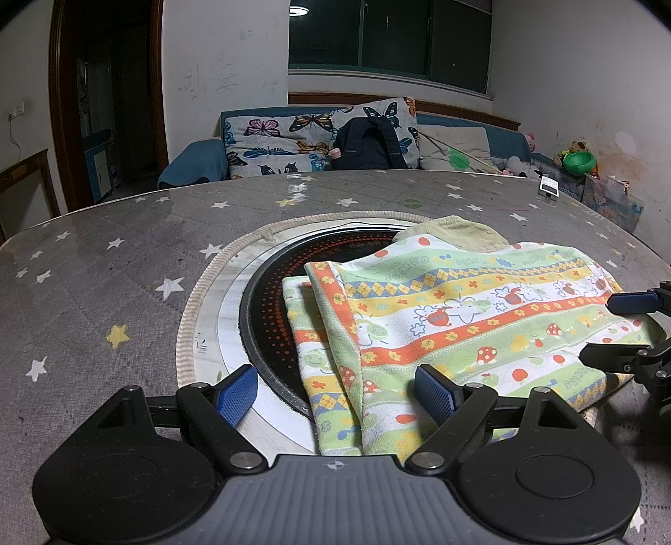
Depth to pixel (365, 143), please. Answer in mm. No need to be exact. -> Approximately 1340mm.
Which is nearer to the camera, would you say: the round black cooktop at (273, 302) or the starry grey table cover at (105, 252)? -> The round black cooktop.
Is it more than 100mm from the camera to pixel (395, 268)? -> Yes.
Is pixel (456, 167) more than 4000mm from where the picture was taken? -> No.
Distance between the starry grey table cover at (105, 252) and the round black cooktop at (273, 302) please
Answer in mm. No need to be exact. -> Approximately 214mm.
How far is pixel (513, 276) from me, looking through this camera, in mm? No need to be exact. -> Approximately 216mm.
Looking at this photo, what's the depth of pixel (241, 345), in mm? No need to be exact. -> Approximately 182mm.
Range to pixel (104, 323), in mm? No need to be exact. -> Approximately 179mm.
